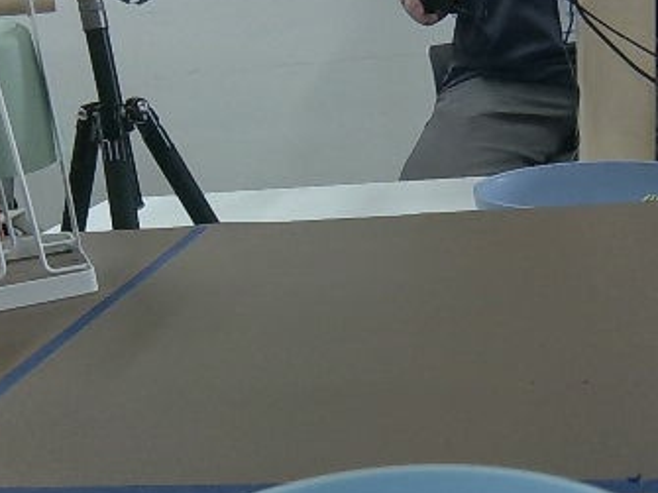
From the viewpoint of this shot, is the surface at (417, 254) under 27 centimetres away? Write 1 for yes and 0 for no.

0

Out of the surface at (619, 250) and the surface at (488, 126), which is closer in?

surface at (619, 250)

The surface at (274, 279) closer than the surface at (325, 490)? Write 1 for yes and 0 for no.

0

Does the surface at (539, 44) appear deeper in the image than the surface at (515, 321)? Write 1 for yes and 0 for no.

1

Report the point-to-point distance between the surface at (515, 321) and the surface at (488, 126). Measure in centimeters. Just the number.

108.4

